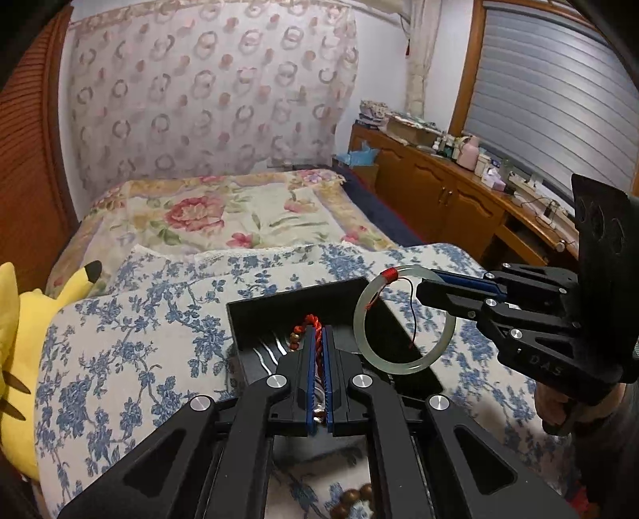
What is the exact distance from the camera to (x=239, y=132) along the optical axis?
160.3cm

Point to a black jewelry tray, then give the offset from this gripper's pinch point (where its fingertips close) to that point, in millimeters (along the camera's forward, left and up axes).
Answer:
(256, 315), offset (68, 52, -2)

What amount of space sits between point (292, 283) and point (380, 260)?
13.7cm

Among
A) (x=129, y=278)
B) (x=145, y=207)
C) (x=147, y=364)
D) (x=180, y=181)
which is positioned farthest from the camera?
(x=180, y=181)

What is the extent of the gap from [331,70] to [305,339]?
83.94 inches

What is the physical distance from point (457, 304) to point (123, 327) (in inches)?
11.90

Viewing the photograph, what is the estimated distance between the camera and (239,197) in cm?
102.6

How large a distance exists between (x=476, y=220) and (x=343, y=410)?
4.703ft

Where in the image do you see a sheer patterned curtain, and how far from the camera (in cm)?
(208, 88), 126.0 cm

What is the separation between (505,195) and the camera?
1095mm

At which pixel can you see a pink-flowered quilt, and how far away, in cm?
(224, 216), 89.5 cm

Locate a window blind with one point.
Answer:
[551,88]

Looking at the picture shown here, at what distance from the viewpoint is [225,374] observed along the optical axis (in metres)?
0.192

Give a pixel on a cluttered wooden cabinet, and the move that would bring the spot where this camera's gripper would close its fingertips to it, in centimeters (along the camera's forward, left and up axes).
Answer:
[431,180], offset (124.7, -71.9, 61.9)

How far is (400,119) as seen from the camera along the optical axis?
142.6 centimetres

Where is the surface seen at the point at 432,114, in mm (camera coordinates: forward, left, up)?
(1595, -948, 1317)

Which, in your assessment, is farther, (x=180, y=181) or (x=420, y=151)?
(x=420, y=151)

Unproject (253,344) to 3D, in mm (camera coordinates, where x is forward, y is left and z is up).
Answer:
(211, 60, -66)

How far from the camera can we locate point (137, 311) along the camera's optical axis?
0.218 meters

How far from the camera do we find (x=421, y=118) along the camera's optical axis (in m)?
1.644

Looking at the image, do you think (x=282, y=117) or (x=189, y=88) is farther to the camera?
(x=282, y=117)

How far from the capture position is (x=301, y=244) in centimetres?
82.1

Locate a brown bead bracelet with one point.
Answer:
[358, 496]
